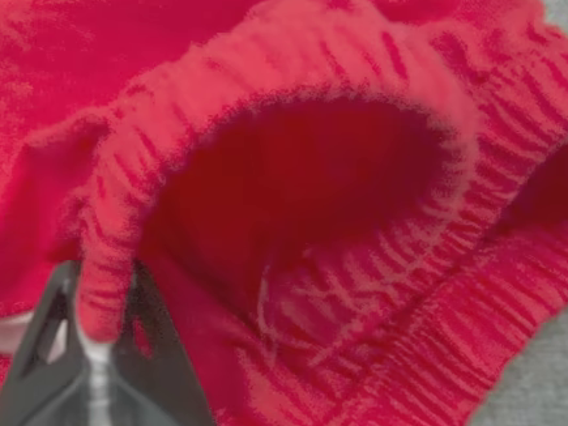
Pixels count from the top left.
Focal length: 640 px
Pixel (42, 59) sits 5 in from the camera.
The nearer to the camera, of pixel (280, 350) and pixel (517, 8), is pixel (280, 350).
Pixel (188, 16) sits 5 in from the camera.
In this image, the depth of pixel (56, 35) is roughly 5 in.
